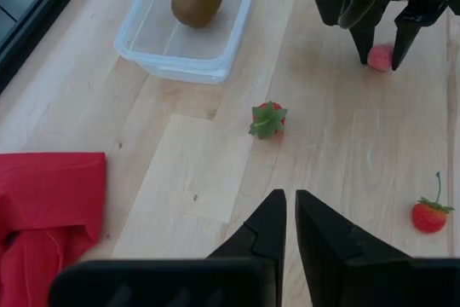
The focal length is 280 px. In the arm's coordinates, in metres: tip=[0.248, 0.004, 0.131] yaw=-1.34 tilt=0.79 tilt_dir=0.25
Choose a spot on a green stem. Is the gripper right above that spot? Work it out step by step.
Green stem: pixel (438, 175)
Where the gripper would land: (282, 248)
Error right in the image ≈ 0.141 m
Error up in the image ≈ 0.060 m
Image right, in the arm's axes = (cos(yaw), sin(yaw)) = (cos(-1.34), sin(-1.34)) = (0.229, -0.973)
Image up, in the arm's axes = (-sin(yaw), cos(yaw)) = (0.973, 0.229)
Move = error right × image right + error up × image up = 0.141 × (0.229, -0.973) + 0.060 × (0.973, 0.229) = (0.091, -0.123) m
Goal = tip + move = (0.248, 0.004) + (0.091, -0.123) = (0.339, -0.119) m
Distance to move = √(0.091² + (-0.123)²) = 0.153 m
Lined up (within 0.02 m)? 0.153 ≥ 0.02, so no
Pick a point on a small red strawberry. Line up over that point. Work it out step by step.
Small red strawberry: pixel (430, 213)
Where the gripper would land: (282, 248)
Error right in the image ≈ 0.123 m
Error up in the image ≈ 0.025 m
Image right, in the arm's axes = (cos(yaw), sin(yaw)) = (cos(-1.34), sin(-1.34)) = (0.229, -0.973)
Image up, in the arm's axes = (-sin(yaw), cos(yaw)) = (0.973, 0.229)
Move = error right × image right + error up × image up = 0.123 × (0.229, -0.973) + 0.025 × (0.973, 0.229) = (0.052, -0.114) m
Goal = tip + move = (0.248, 0.004) + (0.052, -0.114) = (0.300, -0.110) m
Distance to move = √(0.052² + (-0.114)²) = 0.125 m
Lined up to begin with (within 0.02 m)? 0.125 ≥ 0.02, so no
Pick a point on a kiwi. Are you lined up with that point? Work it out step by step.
Kiwi: pixel (195, 12)
Where the gripper would land: (282, 248)
Error right in the image ≈ -0.094 m
Error up in the image ≈ 0.251 m
Image right, in the arm's axes = (cos(yaw), sin(yaw)) = (cos(-1.34), sin(-1.34)) = (0.229, -0.973)
Image up, in the arm's axes = (-sin(yaw), cos(yaw)) = (0.973, 0.229)
Move = error right × image right + error up × image up = -0.094 × (0.229, -0.973) + 0.251 × (0.973, 0.229) = (0.223, 0.149) m
Goal = tip + move = (0.248, 0.004) + (0.223, 0.149) = (0.471, 0.153) m
Distance to move = √(0.223² + 0.149²) = 0.268 m
Lined up (within 0.02 m)? 0.268 ≥ 0.02, so no
